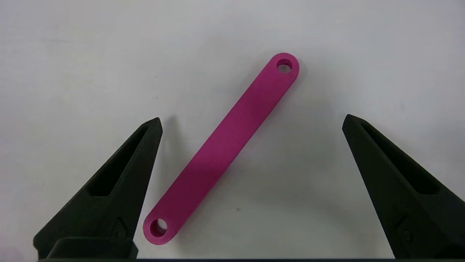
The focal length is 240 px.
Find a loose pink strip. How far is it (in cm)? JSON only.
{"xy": [221, 147], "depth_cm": 12.9}
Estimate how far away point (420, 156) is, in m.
0.129
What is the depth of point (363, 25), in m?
0.145
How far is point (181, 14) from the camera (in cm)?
15.4
